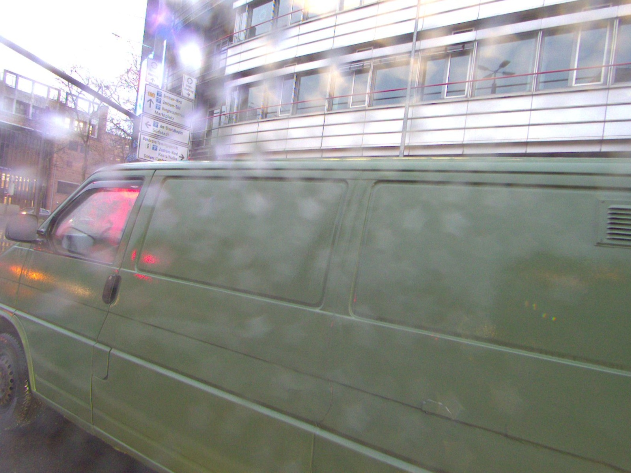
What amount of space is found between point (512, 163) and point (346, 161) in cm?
63

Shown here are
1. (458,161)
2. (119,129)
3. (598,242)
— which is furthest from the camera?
(119,129)

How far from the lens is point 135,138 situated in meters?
15.0

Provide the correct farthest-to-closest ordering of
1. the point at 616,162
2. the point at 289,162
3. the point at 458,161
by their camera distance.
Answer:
the point at 289,162 → the point at 458,161 → the point at 616,162

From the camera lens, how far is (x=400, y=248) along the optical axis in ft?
4.27

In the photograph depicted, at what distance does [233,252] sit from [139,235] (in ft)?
2.51

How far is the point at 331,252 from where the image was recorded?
1.40 metres

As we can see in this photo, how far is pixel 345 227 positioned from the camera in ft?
5.30

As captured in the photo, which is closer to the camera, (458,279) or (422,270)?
(458,279)

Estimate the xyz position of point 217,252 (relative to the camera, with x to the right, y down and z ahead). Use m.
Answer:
(-0.42, 0.07, 1.66)

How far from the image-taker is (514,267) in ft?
4.20

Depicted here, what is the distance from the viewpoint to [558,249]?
4.17 feet

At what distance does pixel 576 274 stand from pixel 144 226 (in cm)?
190

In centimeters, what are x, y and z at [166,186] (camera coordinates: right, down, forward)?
(-82, -26, 211)

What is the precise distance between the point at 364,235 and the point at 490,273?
0.43 metres

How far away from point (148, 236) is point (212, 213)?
0.40 meters

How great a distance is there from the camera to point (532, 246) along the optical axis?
118 centimetres

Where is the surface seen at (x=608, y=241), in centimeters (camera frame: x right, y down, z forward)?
(89, 2, 122)

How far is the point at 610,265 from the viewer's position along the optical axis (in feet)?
3.51

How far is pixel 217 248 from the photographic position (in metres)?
1.70

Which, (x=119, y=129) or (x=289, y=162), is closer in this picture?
(x=289, y=162)

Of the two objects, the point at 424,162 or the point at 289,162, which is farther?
the point at 289,162

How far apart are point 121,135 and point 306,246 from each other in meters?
15.8
